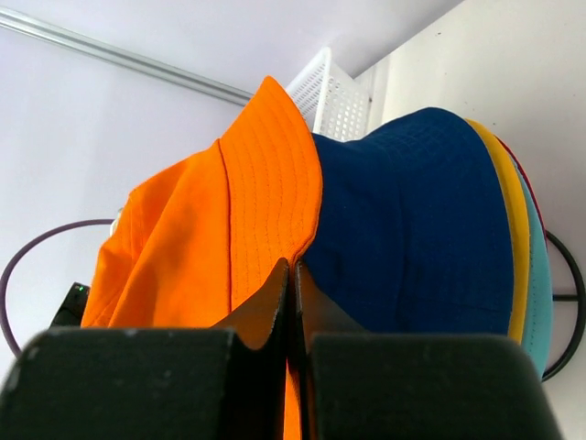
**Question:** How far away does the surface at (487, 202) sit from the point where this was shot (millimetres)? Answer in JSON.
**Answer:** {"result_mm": 167}

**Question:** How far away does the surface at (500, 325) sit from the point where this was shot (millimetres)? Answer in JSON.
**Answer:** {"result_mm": 153}

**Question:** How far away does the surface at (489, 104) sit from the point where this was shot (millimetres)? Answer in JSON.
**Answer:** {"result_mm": 367}

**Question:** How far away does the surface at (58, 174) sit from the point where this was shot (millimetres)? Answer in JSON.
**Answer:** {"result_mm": 746}

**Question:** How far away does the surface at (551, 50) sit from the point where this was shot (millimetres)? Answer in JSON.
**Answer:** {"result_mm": 315}

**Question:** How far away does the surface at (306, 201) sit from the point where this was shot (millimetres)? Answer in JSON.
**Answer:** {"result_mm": 151}

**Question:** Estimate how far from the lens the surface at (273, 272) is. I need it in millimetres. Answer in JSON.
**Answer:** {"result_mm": 126}

